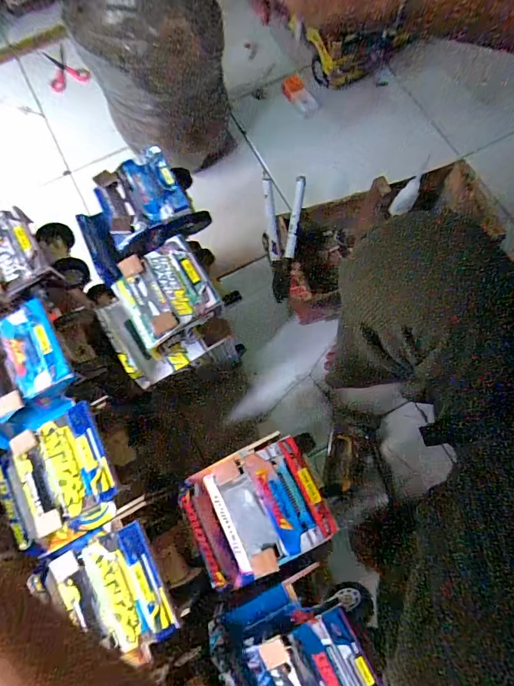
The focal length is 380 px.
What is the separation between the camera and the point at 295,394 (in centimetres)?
73.6

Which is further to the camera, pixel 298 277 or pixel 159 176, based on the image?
pixel 298 277

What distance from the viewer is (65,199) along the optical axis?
88.4 centimetres

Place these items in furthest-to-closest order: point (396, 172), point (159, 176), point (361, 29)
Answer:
point (396, 172)
point (361, 29)
point (159, 176)

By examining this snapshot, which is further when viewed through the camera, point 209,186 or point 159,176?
point 209,186

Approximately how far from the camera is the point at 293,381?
73.9cm

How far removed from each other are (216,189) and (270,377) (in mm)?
443

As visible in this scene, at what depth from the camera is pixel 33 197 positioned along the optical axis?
879mm

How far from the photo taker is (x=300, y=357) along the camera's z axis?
74.6 cm

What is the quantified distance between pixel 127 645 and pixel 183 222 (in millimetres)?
448

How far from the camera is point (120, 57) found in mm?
587

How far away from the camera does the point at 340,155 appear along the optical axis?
36.48 inches

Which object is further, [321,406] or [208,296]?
[321,406]

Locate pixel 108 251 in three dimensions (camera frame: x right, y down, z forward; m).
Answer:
(-0.198, -0.121, 0.509)

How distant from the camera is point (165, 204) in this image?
46.4cm

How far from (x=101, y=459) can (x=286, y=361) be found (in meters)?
0.430

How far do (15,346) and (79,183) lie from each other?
591 millimetres

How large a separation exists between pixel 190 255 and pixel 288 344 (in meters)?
0.356

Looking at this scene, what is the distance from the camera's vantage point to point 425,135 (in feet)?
2.918

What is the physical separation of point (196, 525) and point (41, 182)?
0.832 metres

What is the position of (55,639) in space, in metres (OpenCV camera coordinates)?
(-0.102, 0.151, 0.195)

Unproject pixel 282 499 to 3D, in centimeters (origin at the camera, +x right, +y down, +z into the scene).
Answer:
(2.5, 15.4, 37.6)

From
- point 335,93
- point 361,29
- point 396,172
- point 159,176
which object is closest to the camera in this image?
point 159,176
